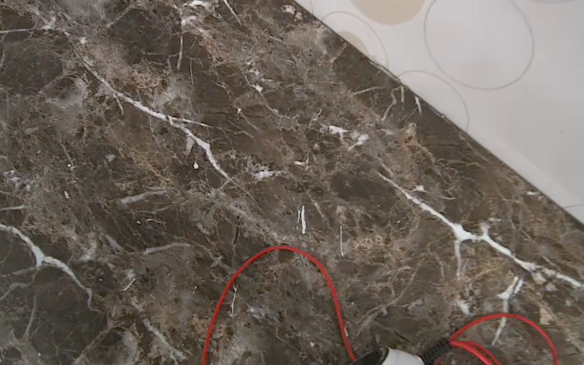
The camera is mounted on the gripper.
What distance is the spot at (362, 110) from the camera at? 44.7 centimetres.
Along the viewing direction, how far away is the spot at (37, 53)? 44.5 centimetres.
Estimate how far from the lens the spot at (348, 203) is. 41.2 centimetres.
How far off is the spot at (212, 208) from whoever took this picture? 40.2 centimetres.
